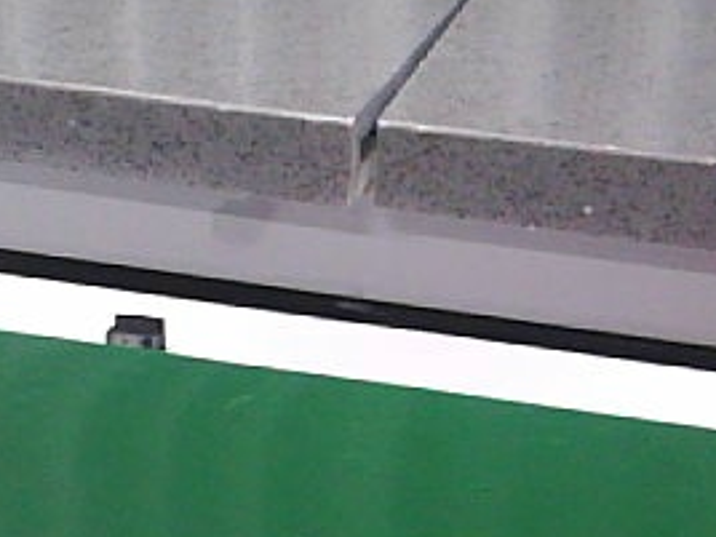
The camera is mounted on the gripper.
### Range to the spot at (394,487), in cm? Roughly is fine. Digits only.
34

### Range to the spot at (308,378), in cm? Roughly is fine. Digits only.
39

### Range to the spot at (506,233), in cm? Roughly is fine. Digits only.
56

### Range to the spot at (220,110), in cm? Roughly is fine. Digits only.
55

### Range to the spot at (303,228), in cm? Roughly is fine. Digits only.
58

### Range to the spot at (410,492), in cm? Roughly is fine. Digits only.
34

